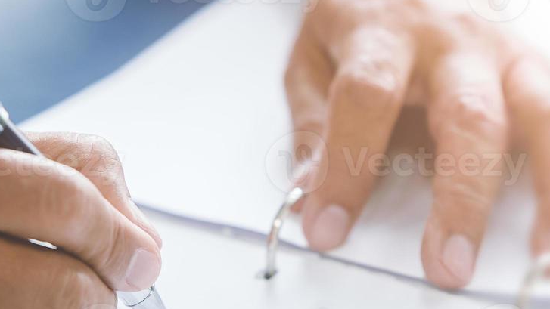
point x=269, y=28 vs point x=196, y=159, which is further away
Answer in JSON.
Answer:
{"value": "point x=269, y=28"}
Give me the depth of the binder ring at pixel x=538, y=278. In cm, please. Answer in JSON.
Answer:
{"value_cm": 43.4}
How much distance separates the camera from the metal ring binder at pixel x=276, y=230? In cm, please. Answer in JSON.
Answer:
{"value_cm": 45.2}
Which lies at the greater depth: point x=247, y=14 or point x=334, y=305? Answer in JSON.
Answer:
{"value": "point x=247, y=14"}
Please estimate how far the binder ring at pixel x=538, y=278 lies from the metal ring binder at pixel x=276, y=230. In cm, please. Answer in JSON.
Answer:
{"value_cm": 8.2}
